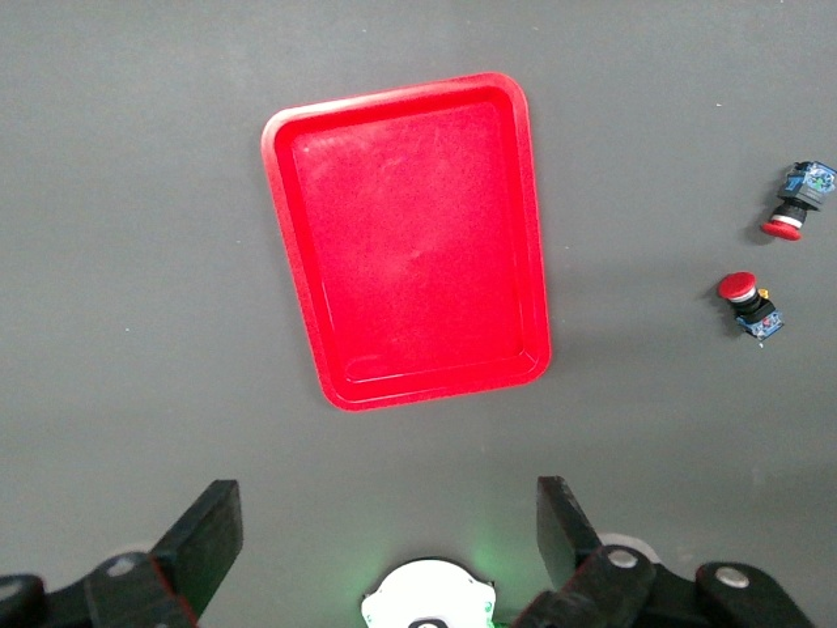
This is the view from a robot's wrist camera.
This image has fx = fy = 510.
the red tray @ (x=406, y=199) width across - 26.7 cm
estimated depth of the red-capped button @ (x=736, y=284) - 56.4 cm
